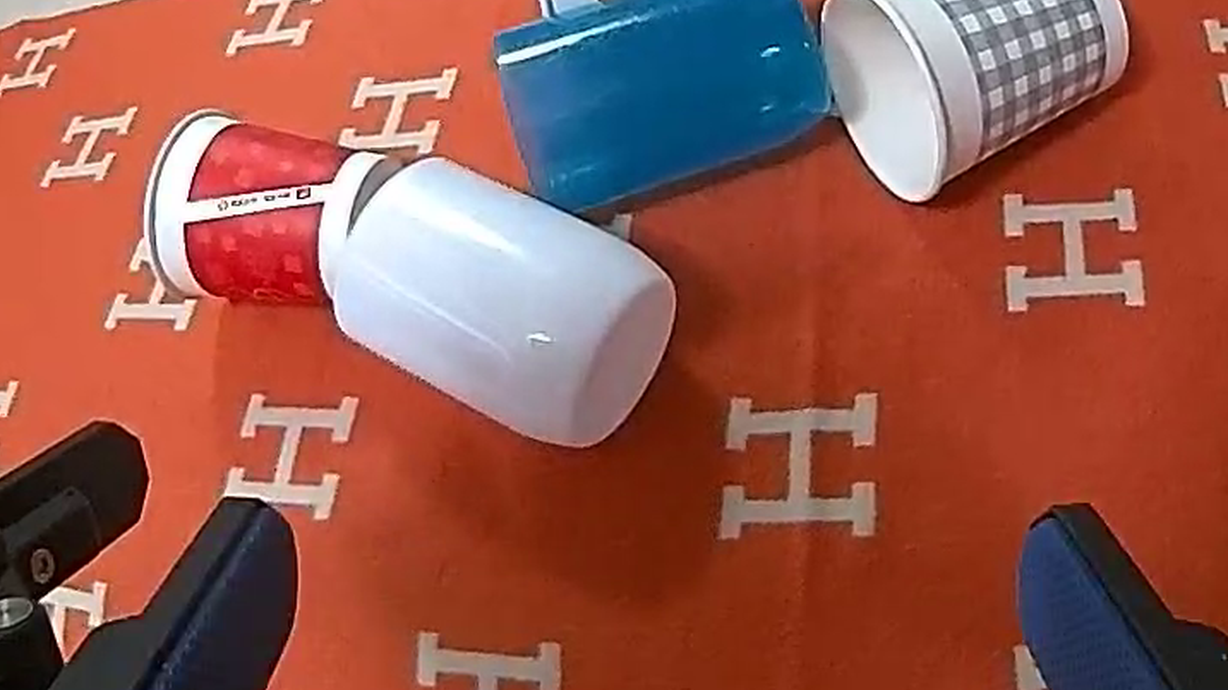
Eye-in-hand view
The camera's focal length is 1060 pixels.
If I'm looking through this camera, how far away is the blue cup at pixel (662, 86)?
~34.0 cm
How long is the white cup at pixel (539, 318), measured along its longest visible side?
~10.3 cm
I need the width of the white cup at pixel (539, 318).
~6.4 cm
